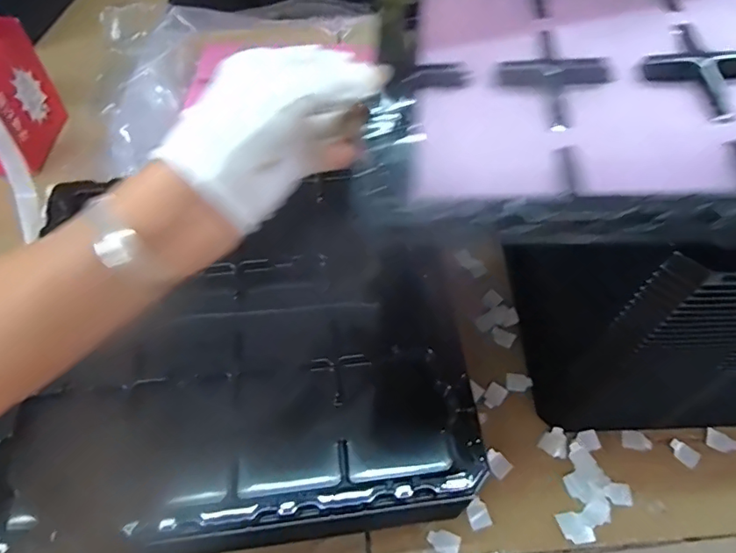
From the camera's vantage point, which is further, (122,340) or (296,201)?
(296,201)

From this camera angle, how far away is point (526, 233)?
0.23 m

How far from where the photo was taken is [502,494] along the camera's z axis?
0.46 meters

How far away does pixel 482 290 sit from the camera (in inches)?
22.17

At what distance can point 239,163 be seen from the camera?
0.25 meters

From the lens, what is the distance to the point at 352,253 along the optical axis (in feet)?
1.50

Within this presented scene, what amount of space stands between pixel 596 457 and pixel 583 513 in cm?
5.4

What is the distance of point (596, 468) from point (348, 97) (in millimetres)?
393

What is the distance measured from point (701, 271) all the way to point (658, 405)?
22.7 centimetres

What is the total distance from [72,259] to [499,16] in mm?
289

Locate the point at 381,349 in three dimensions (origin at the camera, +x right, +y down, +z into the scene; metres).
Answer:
(0.011, 0.059, 0.417)

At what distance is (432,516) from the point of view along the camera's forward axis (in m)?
0.45

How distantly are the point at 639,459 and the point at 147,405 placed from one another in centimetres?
43.1

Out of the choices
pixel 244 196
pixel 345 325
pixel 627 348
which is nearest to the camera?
pixel 244 196

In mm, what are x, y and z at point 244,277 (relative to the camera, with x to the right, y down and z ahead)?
(-110, 1, 462)

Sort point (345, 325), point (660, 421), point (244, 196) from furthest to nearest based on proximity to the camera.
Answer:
point (660, 421), point (345, 325), point (244, 196)

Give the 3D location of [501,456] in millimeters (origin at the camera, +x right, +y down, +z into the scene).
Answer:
(122, 164, 472)

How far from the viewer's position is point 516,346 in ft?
1.74

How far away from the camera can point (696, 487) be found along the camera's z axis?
1.479 ft

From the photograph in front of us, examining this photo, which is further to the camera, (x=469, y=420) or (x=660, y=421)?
(x=660, y=421)

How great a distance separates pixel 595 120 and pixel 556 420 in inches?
12.07

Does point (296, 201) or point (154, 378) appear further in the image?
point (296, 201)

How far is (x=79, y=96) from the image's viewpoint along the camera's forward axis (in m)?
0.76
